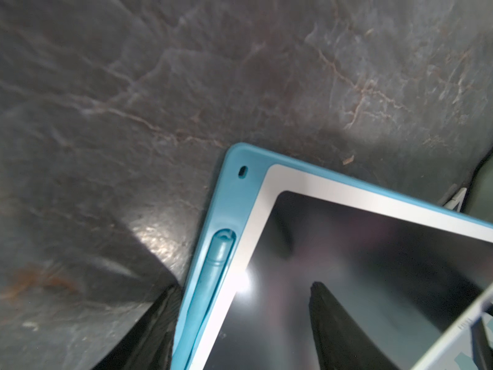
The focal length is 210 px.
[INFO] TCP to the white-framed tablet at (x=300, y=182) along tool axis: 1.4 centimeters
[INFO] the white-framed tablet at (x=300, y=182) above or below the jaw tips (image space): above
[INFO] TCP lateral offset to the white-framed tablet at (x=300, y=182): right 2.4 centimeters
